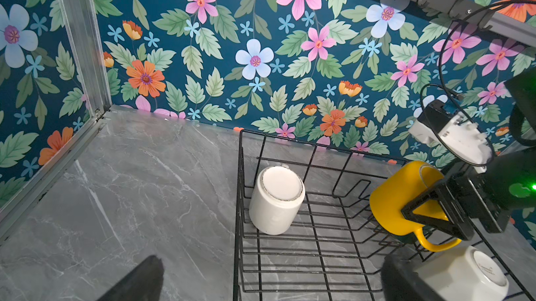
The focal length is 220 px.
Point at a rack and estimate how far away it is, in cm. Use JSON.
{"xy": [306, 275], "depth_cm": 37.3}
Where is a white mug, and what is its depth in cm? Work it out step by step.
Position in the image: (280, 190)
Edge pixels: (252, 192), (299, 207)
Span in pixels = sqrt((299 - 252)**2 + (207 - 192)**2) = 49 px
Real span ~ 7.8 cm
Depth = focal length * real span / span in pixels = 220 * 7.8 / 49 = 35.0 cm
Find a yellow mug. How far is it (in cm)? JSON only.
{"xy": [417, 175], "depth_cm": 32.3}
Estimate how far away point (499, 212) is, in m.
0.24
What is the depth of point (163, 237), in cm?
35.4
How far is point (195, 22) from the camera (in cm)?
47.1
